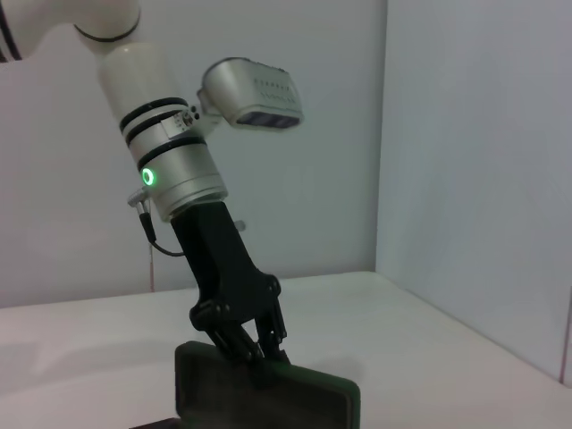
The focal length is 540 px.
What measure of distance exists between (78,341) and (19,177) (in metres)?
0.260

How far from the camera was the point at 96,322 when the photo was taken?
0.713m

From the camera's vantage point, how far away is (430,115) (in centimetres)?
77.8

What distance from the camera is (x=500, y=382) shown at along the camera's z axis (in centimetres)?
59.5

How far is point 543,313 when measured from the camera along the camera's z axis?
2.034 feet

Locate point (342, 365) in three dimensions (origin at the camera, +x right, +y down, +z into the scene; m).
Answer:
(0.057, 0.169, 0.611)

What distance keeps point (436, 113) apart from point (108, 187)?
485 mm

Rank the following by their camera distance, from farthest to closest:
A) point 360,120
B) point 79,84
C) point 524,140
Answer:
point 360,120
point 79,84
point 524,140

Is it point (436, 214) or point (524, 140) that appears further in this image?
point (436, 214)

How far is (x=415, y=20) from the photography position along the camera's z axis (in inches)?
31.08

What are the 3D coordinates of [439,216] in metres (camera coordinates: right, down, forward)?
(0.212, 0.001, 0.782)

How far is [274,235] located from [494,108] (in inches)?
16.01

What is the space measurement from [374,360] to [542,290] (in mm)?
206

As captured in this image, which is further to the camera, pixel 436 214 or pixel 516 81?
pixel 436 214

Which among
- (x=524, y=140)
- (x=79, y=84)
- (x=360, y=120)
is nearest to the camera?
(x=524, y=140)

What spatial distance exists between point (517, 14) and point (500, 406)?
1.385 feet

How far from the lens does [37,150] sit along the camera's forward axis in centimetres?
75.8

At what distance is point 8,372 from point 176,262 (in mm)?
323

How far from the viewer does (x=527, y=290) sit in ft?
2.096

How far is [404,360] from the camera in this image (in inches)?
25.03

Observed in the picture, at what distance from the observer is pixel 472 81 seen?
69.0cm

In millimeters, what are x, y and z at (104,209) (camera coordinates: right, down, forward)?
(-279, -9, 807)

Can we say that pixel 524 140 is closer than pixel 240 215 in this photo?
Yes
